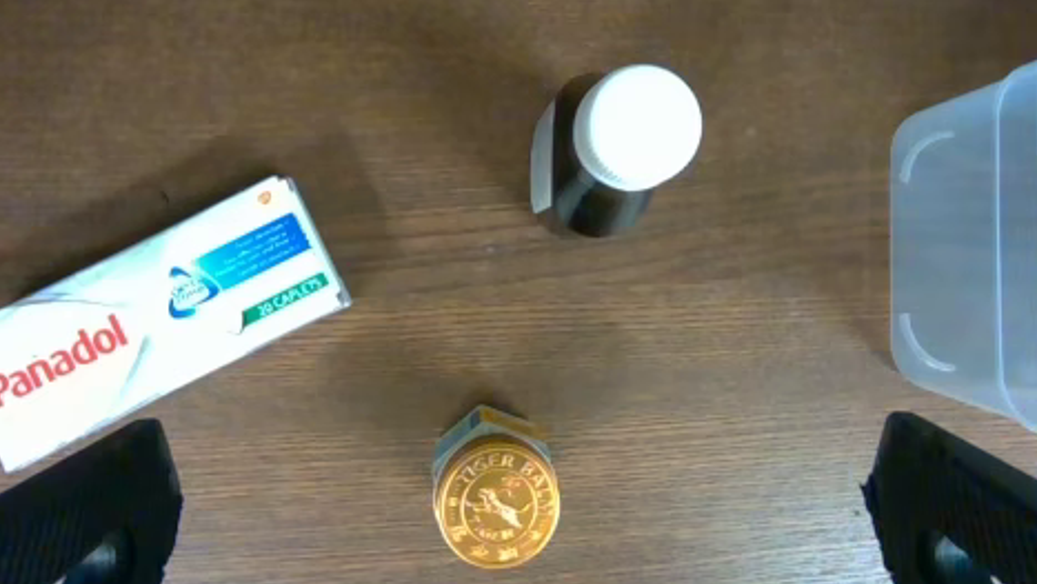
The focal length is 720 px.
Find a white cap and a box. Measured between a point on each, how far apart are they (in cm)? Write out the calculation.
White cap: pixel (640, 112), depth ~ 17.9 cm
Box: pixel (220, 285), depth ~ 24.3 cm
Offset in the image plane ~ 14.1 cm
Depth offset = 24.3 - 17.9 = 6.4 cm
Total distance = sqrt(offset in the image plane**2 + depth offset**2) = sqrt(14.1**2 + 6.4**2) = 15.5 cm
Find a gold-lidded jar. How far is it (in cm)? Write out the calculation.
Pixel: (496, 480)
Edge pixels: (434, 487), (558, 487)
Apparent size = 558 - 434 = 124 px
True size ~ 3.9 cm
Distance from the camera = focal length * true size / apparent size = 720 * 3.9 / 124 = 22.6 cm
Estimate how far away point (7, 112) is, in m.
0.269
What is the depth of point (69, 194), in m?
0.268
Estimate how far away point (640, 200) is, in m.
0.214
